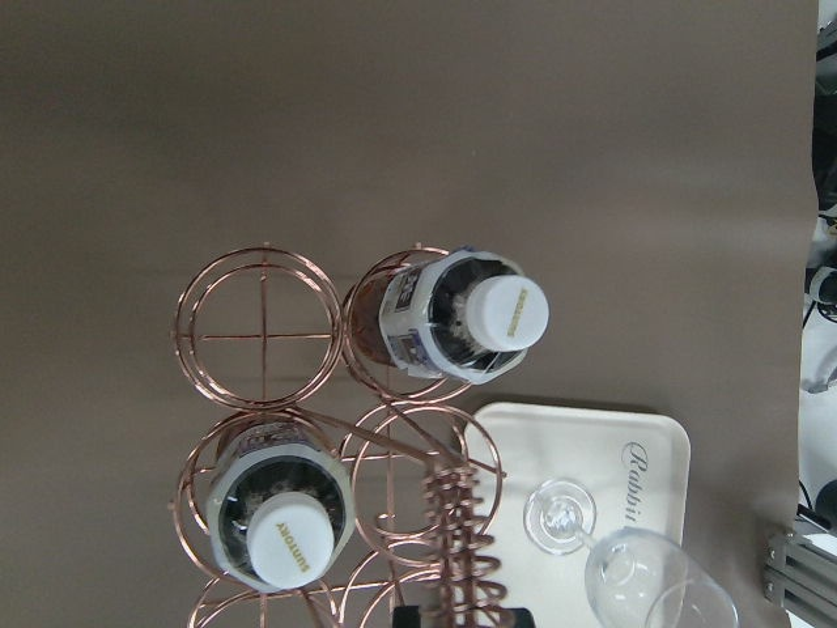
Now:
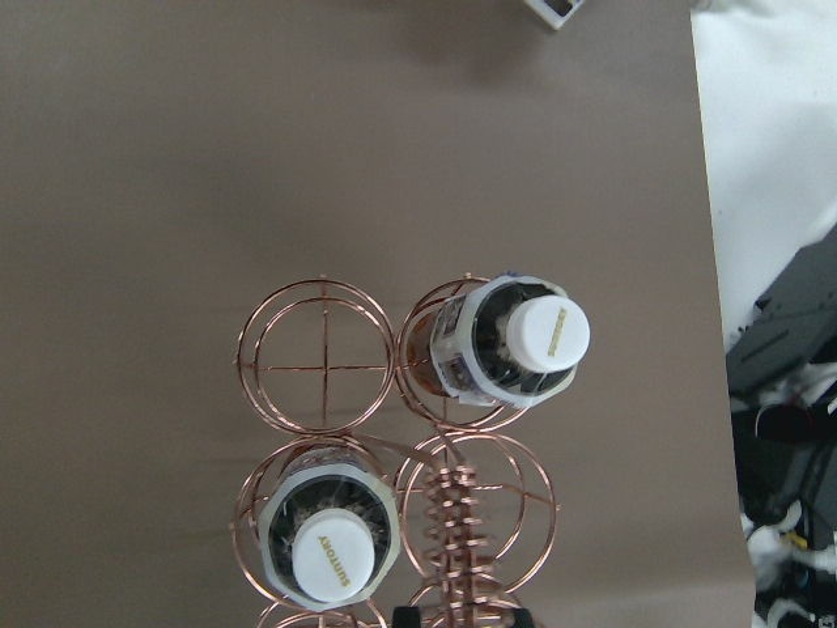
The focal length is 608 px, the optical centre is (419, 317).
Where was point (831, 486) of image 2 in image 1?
out of view
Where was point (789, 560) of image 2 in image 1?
[829, 245]
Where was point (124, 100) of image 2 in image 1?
out of view
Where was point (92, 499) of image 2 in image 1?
[223, 21]
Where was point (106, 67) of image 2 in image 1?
out of view
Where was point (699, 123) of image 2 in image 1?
out of view
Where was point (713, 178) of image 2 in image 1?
out of view
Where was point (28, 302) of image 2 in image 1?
out of view
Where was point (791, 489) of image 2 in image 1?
out of view
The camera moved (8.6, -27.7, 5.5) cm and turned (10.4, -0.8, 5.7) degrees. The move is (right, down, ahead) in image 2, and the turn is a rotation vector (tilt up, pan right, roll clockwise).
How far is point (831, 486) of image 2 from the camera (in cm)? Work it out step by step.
Match in image 1: out of view, so can't triangulate
Estimated depth ≈ 57.0 cm
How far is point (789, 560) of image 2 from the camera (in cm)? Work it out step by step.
Match in image 1: (829, 245)
Lens distortion: small
Corrected for the turn = (829, 245) rotated by (-10.4, 0.8, -5.7) degrees = (833, 315)
Parallax in y = 315 - 560 = -245 px
Pixels from centre = 315 - 317 = -2 px
Depth = (focal length × move down - pixels from centre × move ahead) / parallax = (608 × (-27.7) - (-2) × 5.5) / (-245) = (-16841.6 - (-11)) / (-245) = -16830.6 / (-245) = 68.7 cm
